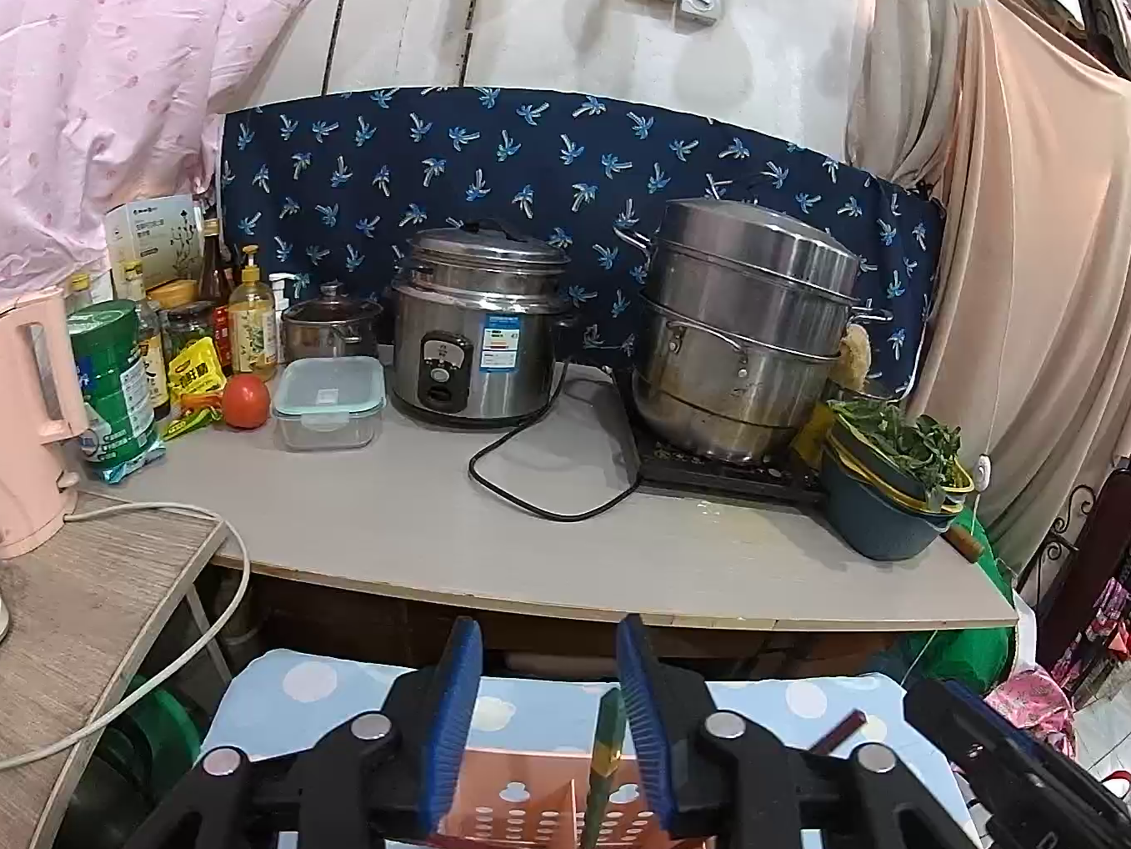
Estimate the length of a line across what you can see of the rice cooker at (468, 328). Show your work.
Physical size ≈ 22.0 cm
Opposite edges: (394, 328), (556, 329)
Size in pixels = √((556 − 394)² + (329 − 328)²) = 162 px
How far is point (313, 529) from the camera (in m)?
0.486
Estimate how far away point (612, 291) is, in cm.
89.1
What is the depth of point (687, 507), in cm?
62.6
